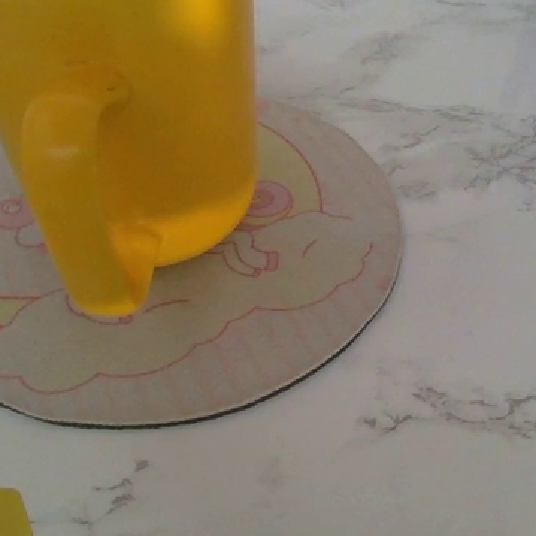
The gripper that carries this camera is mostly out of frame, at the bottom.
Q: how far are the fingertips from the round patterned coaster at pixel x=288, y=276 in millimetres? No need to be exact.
123

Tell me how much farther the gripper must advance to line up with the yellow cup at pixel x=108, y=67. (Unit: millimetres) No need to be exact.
75

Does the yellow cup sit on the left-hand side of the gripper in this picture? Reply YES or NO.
YES

